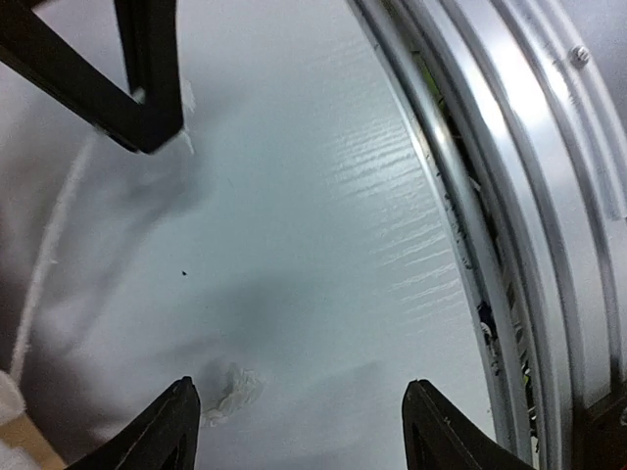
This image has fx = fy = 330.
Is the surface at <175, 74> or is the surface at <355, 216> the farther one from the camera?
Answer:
The surface at <355, 216>
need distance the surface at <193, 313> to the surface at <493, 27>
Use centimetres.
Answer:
20.3 cm
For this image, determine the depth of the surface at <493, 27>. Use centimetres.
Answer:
12.6 cm
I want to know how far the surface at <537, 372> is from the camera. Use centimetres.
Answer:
12.8 cm
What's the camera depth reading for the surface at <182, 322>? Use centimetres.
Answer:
14.9 cm
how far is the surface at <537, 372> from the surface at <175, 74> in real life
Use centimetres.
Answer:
19.7 cm
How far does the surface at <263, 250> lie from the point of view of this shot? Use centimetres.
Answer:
14.6 cm
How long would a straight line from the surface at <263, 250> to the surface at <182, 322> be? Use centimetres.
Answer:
5.4 cm
